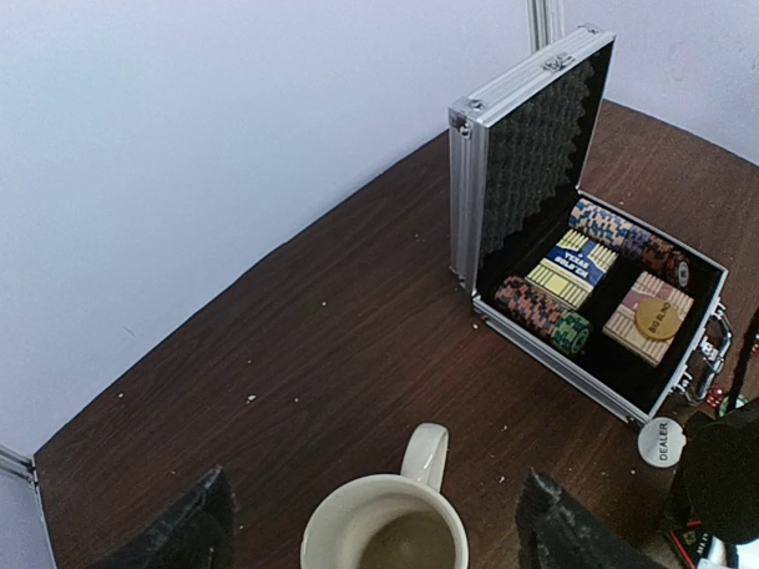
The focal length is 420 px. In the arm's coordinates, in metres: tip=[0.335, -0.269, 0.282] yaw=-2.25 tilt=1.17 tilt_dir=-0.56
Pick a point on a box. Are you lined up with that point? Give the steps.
Box: pixel (522, 131)
Spot straight below the gripper: (457, 562)
Offset right in the image ≈ 0.102 m
Offset up in the image ≈ 0.272 m
Image right, in the arm's axes = (cos(yaw), sin(yaw)) = (cos(-2.25), sin(-2.25)) = (-0.628, -0.778)
Image up, in the arm's axes = (-sin(yaw), cos(yaw)) = (0.778, -0.628)
Move = offset right × image right + offset up × image up = 0.102 × (-0.628, -0.778) + 0.272 × (0.778, -0.628) = (0.148, -0.250) m
New position = tip + move = (0.335, -0.269) + (0.148, -0.250) = (0.483, -0.519) m
Distance to move = √(0.148² + (-0.250)²) = 0.291 m
Lined up (within 0.02 m)? 0.291 ≥ 0.02, so no
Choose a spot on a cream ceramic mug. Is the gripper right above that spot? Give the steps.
Cream ceramic mug: pixel (339, 532)
Spot straight below the gripper: (457, 562)
Offset right in the image ≈ -0.066 m
Offset up in the image ≈ 0.016 m
Image right, in the arm's axes = (cos(yaw), sin(yaw)) = (cos(-2.25), sin(-2.25)) = (-0.628, -0.778)
Image up, in the arm's axes = (-sin(yaw), cos(yaw)) = (0.778, -0.628)
Move = offset right × image right + offset up × image up = -0.066 × (-0.628, -0.778) + 0.016 × (0.778, -0.628) = (0.054, 0.041) m
New position = tip + move = (0.335, -0.269) + (0.054, 0.041) = (0.389, -0.228) m
Distance to move = √(0.054² + 0.041²) = 0.068 m
Lined up (within 0.02 m)? 0.068 ≥ 0.02, so no
